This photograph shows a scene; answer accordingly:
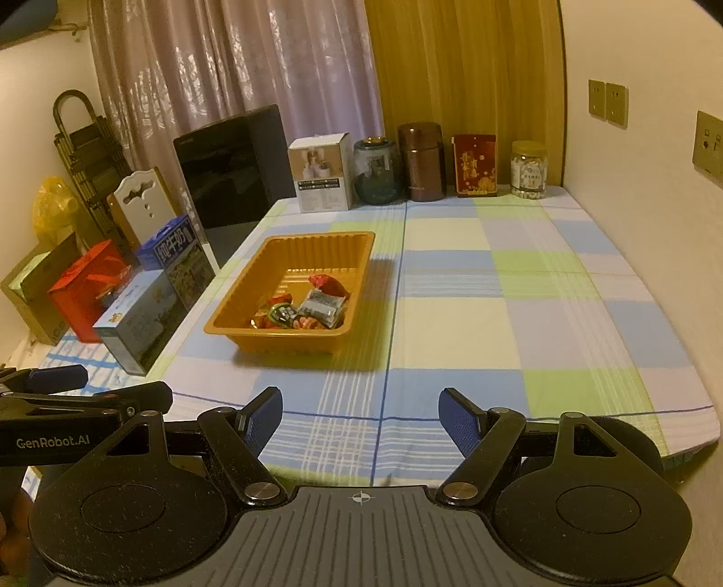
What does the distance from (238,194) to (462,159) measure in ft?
2.425

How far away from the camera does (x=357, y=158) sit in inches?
30.59

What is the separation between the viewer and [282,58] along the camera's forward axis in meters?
1.332

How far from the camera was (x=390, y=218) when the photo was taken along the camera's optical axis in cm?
77.0

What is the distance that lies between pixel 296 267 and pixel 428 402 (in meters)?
0.384

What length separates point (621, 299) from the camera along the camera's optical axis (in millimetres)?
441

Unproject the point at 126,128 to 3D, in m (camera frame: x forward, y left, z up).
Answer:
(1.615, 1.573, 1.232)

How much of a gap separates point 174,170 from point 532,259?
2.147 m

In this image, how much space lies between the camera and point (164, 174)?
185.0 cm

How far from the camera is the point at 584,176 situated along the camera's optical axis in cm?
66.3

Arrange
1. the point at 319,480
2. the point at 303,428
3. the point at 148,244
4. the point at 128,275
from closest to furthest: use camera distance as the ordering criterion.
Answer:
the point at 319,480 < the point at 303,428 < the point at 148,244 < the point at 128,275

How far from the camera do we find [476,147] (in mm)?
710

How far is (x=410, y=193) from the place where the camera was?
2.694 ft

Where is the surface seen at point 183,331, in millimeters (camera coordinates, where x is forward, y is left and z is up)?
(549, 318, -35)

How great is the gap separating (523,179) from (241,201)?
887 mm

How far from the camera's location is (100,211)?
1.613 meters

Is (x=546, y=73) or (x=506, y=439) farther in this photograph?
(x=546, y=73)

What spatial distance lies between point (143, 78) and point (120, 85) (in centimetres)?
24.0

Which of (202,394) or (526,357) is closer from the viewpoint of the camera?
(526,357)

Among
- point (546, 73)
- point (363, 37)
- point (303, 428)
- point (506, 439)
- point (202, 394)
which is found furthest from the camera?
point (363, 37)

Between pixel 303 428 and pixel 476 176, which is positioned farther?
pixel 476 176

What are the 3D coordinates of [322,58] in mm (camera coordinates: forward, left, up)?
(1331, 189, 1262)

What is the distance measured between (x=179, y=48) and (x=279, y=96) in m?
0.720
